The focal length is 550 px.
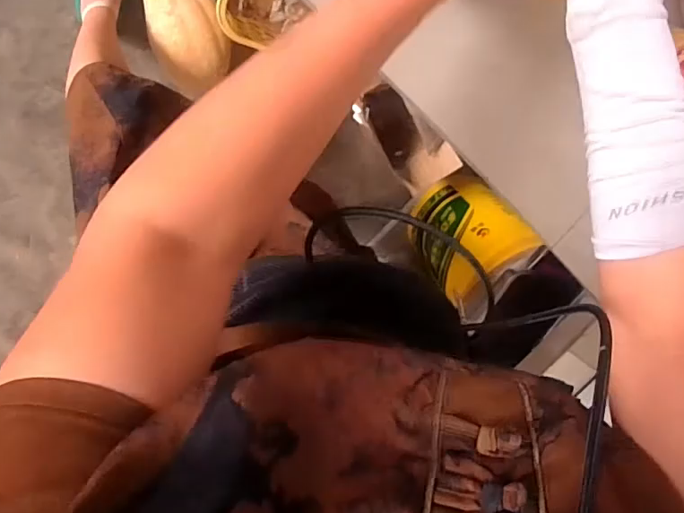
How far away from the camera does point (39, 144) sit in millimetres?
1042

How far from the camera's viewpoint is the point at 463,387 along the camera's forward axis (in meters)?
0.264

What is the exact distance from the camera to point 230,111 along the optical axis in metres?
0.274

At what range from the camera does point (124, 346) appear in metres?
0.217

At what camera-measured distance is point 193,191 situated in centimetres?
26.5

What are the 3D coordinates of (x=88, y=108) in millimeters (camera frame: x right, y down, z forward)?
(-331, -181, 644)

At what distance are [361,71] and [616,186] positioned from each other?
0.546ft

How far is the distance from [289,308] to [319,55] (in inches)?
8.54

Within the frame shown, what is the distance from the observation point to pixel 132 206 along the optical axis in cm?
26.3

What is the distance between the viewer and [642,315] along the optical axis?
0.932 feet

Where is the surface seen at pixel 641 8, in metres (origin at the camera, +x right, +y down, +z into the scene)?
(0.177, -0.139, 0.264)

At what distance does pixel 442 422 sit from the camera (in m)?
0.244

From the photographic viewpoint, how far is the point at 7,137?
101.8cm

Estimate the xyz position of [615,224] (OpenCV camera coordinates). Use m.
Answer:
(0.162, -0.014, 0.299)
